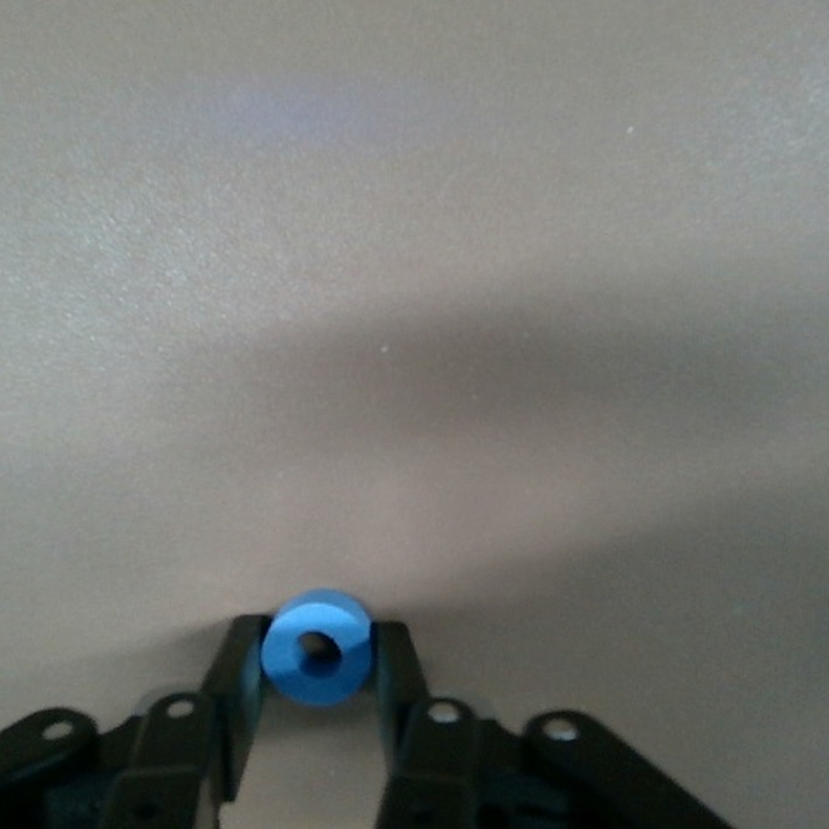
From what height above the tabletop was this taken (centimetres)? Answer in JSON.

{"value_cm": 15}

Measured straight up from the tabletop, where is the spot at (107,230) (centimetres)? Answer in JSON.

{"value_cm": 0}

